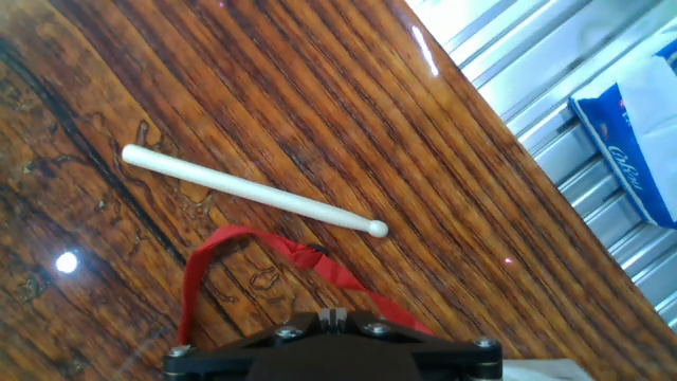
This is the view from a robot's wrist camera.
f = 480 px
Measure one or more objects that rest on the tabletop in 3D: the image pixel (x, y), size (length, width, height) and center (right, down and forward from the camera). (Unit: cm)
red fabric strap: [302, 256]; [21.2, 10.0, 2.2]; [-2.5, 7.9, 40.9] cm

